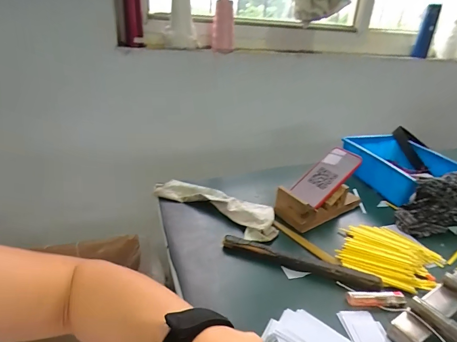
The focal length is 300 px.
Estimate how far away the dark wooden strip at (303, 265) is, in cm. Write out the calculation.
Endpoints: (223, 241), (383, 287)
Real span ≈ 28.2 cm
Span in pixels = √((383 − 223)² + (287 − 241)²) = 166 px
Distance from the camera = focal length × real span / span in pixels = 300 × 28.2 / 166 = 51.0 cm
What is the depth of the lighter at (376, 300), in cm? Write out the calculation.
Endpoints: (346, 299), (405, 299)
Real span ≈ 9.0 cm
Span in pixels = 405 − 346 = 59 px
Distance from the camera = focal length × real span / span in pixels = 300 × 9.0 / 59 = 45.8 cm
